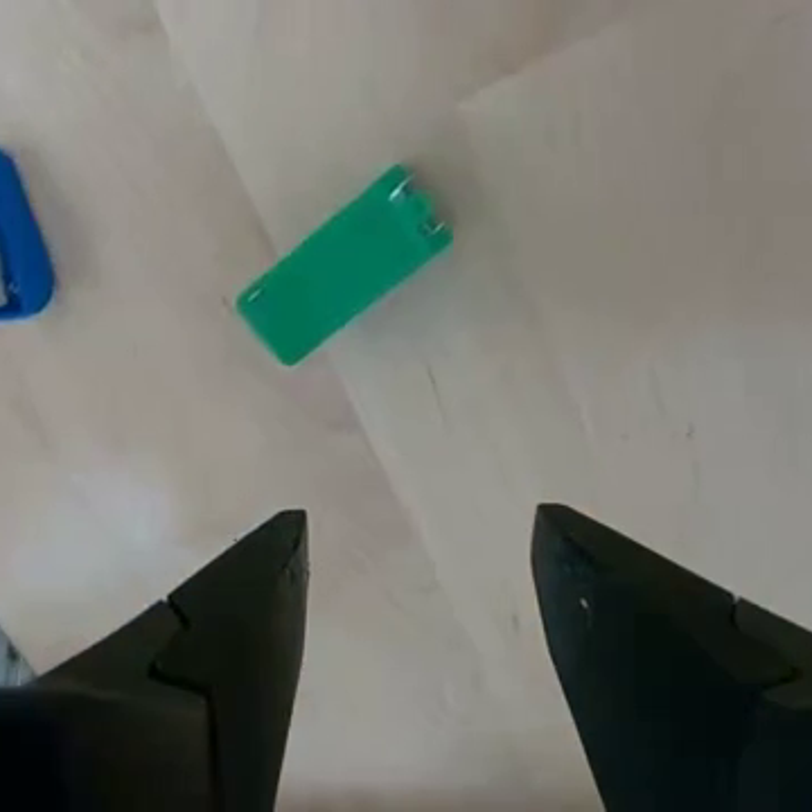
**Question:** How far ahead of the fingertips is the small bright green staple remover, measured along the gripper's pointing direction, in millimetres? Answer in a sentence.
**Answer:** Moving straight along its axis, the tool tip reaches the level of the small bright green staple remover after 38 mm.

**Question:** vertical distance from gripper axis to the small bright green staple remover (end-effector frame), in millimetres? Answer in a sentence.
**Answer:** In the end effector frame, the vertical misalignment between the approach axis and the small bright green staple remover is 39 mm up.

